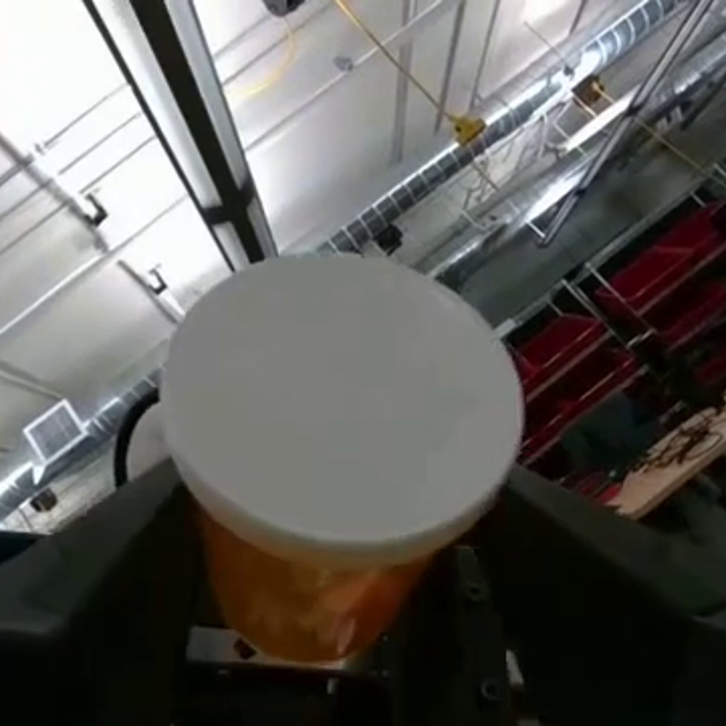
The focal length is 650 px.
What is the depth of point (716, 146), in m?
4.76
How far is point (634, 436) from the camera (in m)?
3.12
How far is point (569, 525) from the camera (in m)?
0.08
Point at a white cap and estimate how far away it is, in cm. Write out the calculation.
Position in the image: (347, 412)
Edge pixels: (162, 411), (521, 411)
Size in the image = 521 - 162 = 359 px
Actual size ≈ 4.4 cm
Depth = focal length × actual size / size in the image = 650 × 4.4 / 359 = 8.0 cm
